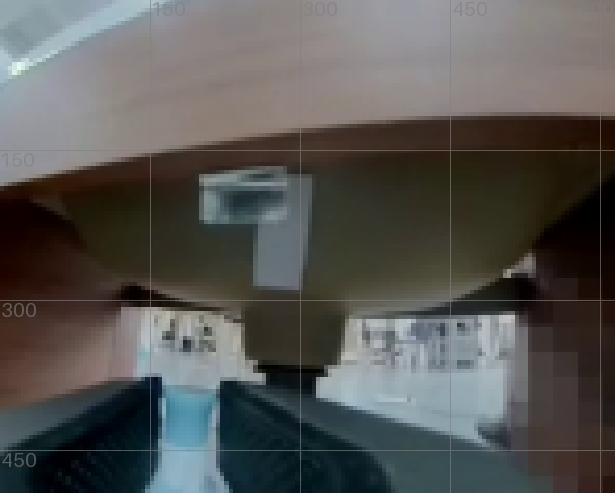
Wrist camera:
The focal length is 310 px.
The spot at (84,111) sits 75 millimeters from the camera.
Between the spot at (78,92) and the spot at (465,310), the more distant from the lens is the spot at (465,310).
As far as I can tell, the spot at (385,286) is 169 millimeters from the camera.
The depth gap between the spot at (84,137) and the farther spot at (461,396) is 1957 millimeters.
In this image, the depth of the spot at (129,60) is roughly 80 millimeters.
